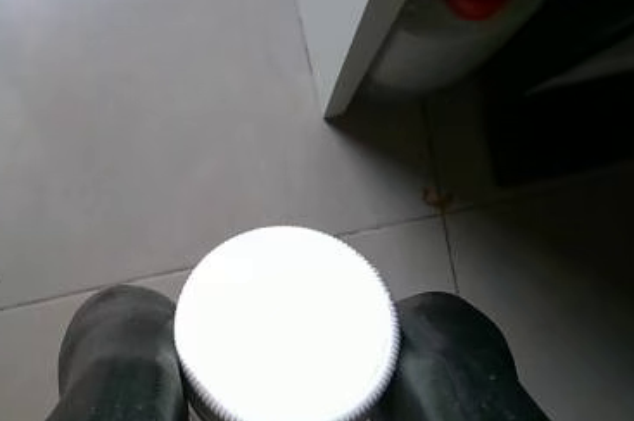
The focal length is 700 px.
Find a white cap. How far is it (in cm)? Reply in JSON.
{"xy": [287, 339], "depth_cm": 8.3}
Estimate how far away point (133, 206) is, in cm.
64.3
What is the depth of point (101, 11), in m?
0.626
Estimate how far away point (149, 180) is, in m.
0.638
